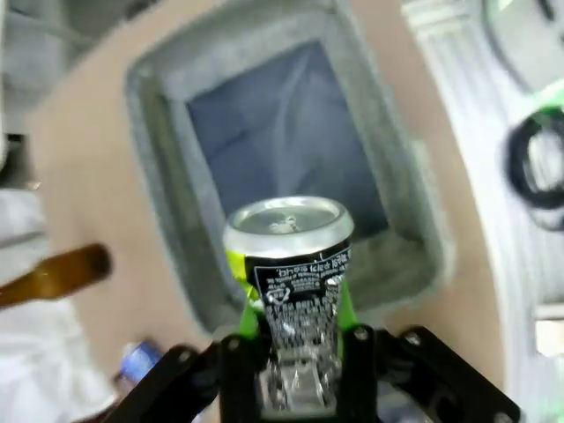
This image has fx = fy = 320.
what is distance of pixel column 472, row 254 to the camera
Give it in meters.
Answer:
Approx. 0.285 m
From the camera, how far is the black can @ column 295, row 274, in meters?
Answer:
Approx. 0.112 m
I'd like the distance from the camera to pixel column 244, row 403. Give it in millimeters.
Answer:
Approx. 79 mm
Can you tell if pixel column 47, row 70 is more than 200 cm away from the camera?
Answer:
No
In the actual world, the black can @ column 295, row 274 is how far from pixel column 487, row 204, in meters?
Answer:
Approx. 0.409 m
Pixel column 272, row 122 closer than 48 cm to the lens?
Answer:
Yes
